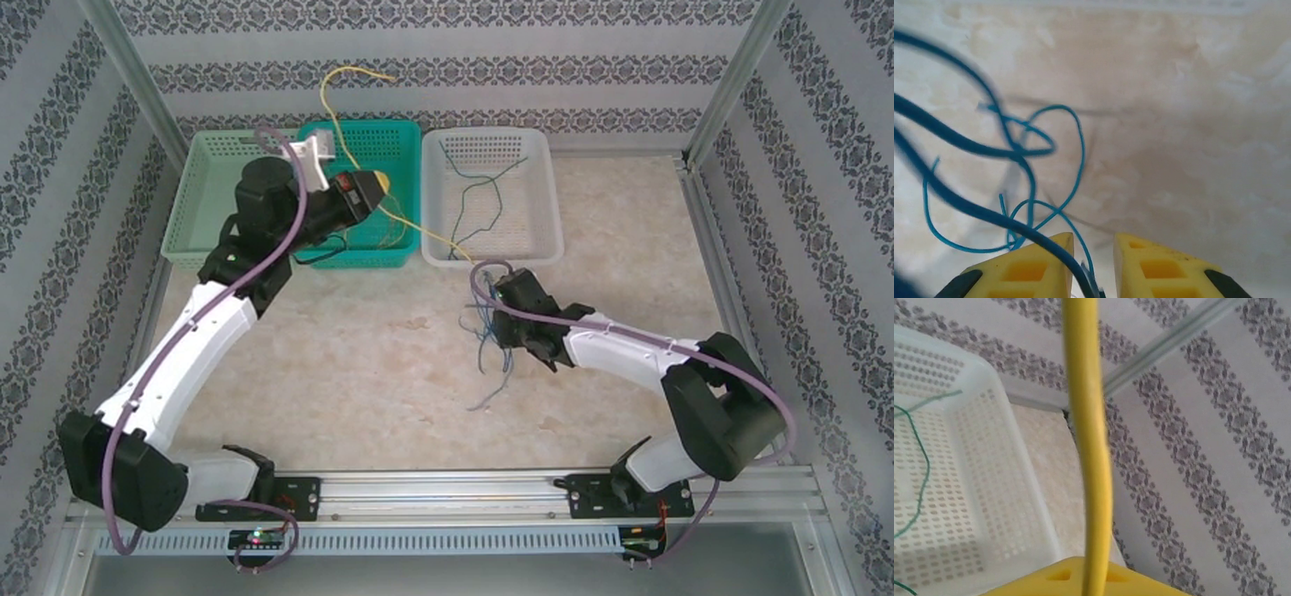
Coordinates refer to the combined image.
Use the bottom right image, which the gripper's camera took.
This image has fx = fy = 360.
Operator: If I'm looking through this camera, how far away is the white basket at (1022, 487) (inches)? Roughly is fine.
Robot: 20 inches.
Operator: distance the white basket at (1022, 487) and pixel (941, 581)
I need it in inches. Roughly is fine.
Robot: 6 inches.
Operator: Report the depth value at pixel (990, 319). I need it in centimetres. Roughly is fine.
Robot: 58 centimetres.
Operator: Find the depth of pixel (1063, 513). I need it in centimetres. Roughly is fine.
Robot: 69 centimetres.
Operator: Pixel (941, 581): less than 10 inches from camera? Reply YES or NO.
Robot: NO.
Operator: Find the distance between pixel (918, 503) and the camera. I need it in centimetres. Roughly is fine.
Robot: 45 centimetres.
